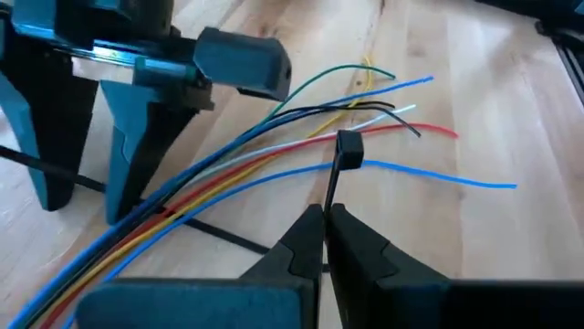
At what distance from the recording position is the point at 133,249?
6.20 inches

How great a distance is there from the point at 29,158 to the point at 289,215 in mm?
138

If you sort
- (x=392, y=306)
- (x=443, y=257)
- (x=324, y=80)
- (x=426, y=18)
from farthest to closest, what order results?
(x=426, y=18) → (x=324, y=80) → (x=443, y=257) → (x=392, y=306)

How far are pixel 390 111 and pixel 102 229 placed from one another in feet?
0.732

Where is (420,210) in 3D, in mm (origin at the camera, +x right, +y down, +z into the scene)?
(86, 30, 202)

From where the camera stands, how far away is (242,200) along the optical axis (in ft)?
0.609

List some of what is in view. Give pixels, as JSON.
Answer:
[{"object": "ziptie", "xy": [344, 163]}, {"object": "cables", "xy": [275, 151]}]

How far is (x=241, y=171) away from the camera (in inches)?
7.69

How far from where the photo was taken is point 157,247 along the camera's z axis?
0.163 metres

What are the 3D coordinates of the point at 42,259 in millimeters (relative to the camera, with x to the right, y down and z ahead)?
(-132, 48, 153)

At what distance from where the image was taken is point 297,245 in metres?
0.072

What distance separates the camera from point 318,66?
10.43 inches

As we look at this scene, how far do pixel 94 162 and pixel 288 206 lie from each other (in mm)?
127

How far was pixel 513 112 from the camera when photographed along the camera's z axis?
281 millimetres

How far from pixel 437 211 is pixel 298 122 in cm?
11.8

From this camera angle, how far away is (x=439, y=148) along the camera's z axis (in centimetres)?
23.6

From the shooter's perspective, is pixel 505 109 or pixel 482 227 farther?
pixel 505 109

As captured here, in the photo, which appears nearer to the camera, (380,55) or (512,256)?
(512,256)
